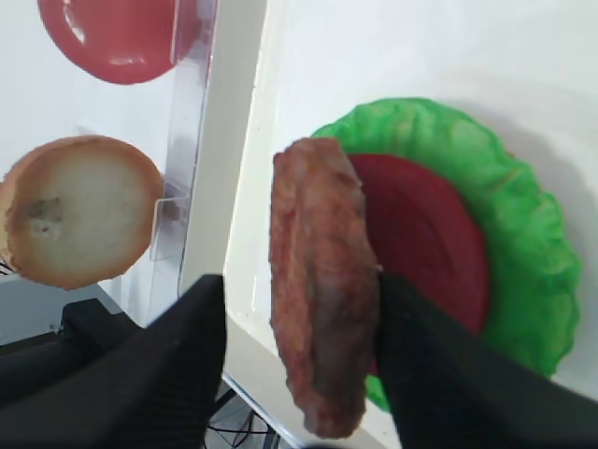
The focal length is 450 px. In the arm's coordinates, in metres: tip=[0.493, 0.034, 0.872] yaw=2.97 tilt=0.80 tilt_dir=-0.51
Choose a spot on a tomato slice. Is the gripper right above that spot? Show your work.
Tomato slice: pixel (424, 236)
Where the gripper would land: (299, 303)
Gap right in the image: about 0.009 m
Gap up in the image: about 0.013 m
Image right, in the arm's axes = (cos(yaw), sin(yaw)) = (cos(2.97), sin(2.97)) = (-0.985, 0.171)
Image up, in the arm's axes = (-sin(yaw), cos(yaw)) = (-0.171, -0.985)
Move = gap right * image right + gap up * image up = 0.009 * (-0.985, 0.171) + 0.013 * (-0.171, -0.985) = (-0.011, -0.011) m
Target = tip + move = (0.493, 0.034) + (-0.011, -0.011) = (0.482, 0.023) m
Length of the move = sqrt((-0.011)^2 + (-0.011)^2) = 0.016 m
Lined up (within 0.02 m)? 0.016 < 0.02, so yes
